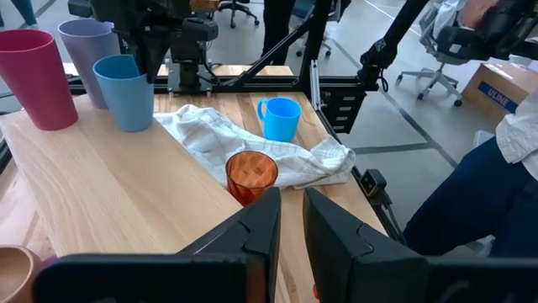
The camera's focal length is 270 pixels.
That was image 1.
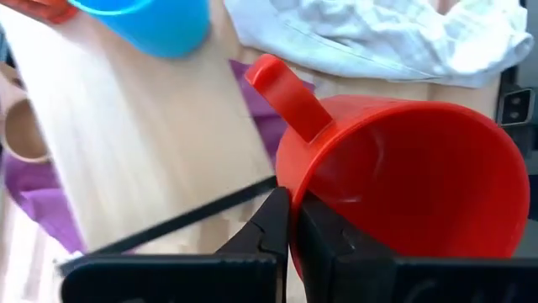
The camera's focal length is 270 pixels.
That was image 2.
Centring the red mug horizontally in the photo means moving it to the left.
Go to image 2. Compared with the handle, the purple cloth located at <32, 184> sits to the left in the photo.
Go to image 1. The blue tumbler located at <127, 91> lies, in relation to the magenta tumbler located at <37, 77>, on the right side of it in the image.
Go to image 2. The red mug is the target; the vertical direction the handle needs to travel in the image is down.
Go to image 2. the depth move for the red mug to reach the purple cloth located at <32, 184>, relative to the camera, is farther
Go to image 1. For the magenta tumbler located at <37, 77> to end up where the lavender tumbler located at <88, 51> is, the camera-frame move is 45 millimetres to the right, 49 millimetres up and 35 millimetres forward.
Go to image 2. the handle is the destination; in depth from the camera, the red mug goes closer
